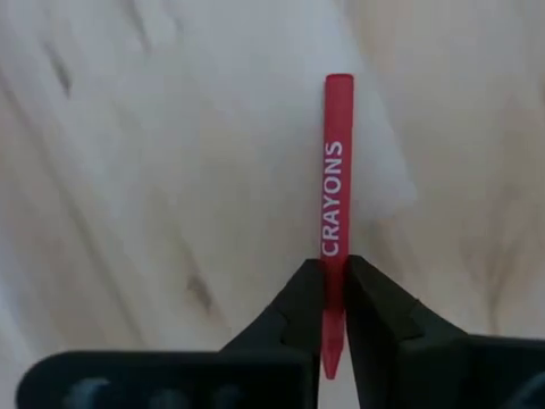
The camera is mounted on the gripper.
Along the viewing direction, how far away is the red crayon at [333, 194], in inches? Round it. 4
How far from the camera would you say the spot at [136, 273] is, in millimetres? 120
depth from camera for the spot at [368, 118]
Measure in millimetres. 108
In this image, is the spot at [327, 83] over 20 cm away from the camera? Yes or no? no
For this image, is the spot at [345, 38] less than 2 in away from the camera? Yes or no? no
